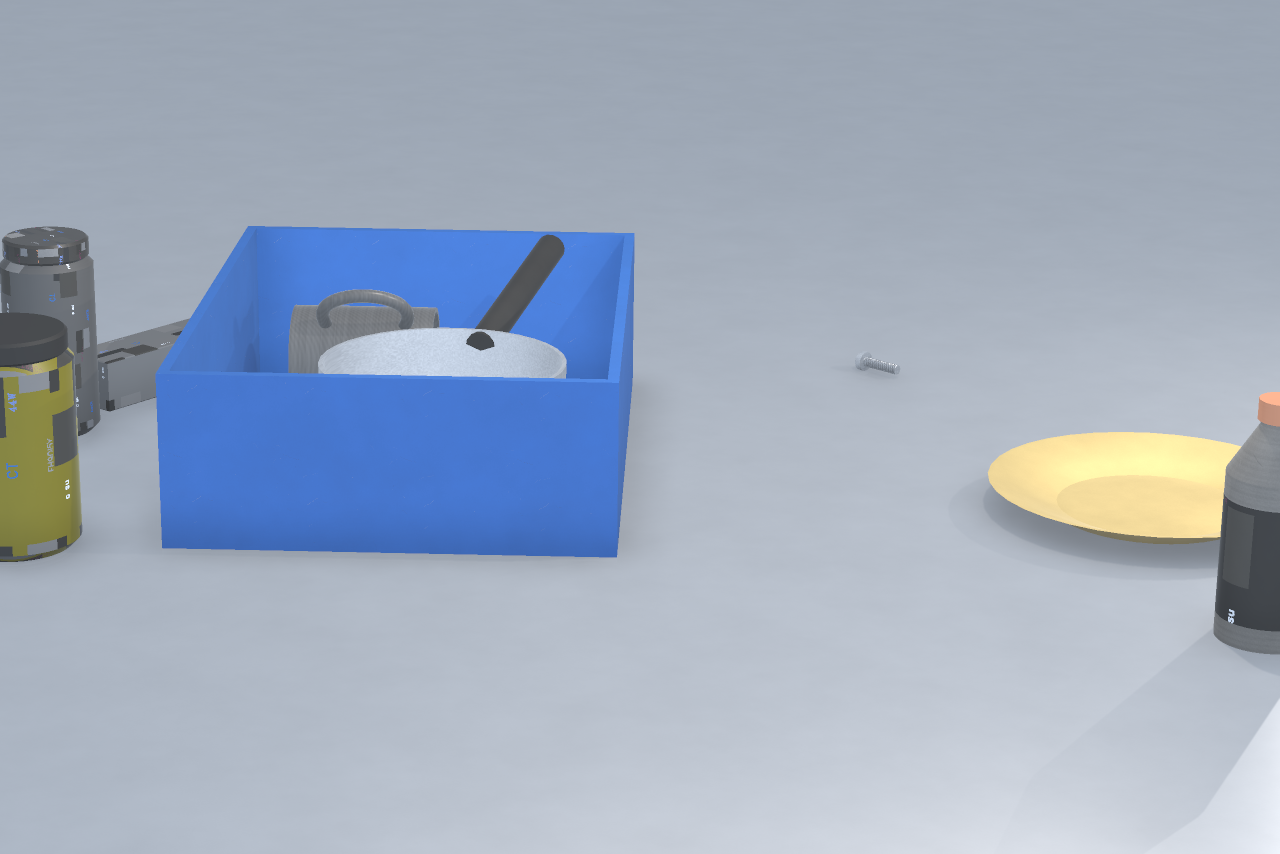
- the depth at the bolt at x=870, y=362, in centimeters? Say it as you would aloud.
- Two hundred thirty-five centimetres
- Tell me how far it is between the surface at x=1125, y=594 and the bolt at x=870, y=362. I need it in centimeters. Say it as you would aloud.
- Fifty centimetres
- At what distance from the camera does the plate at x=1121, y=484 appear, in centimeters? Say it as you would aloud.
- Two hundred eight centimetres
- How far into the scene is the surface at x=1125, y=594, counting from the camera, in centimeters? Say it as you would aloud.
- One hundred eighty-nine centimetres
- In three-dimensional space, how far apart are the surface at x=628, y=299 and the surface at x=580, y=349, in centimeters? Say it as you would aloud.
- Nineteen centimetres
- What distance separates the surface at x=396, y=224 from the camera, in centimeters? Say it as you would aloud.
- Two hundred eighty centimetres
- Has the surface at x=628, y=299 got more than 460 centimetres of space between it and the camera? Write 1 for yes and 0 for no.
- 0
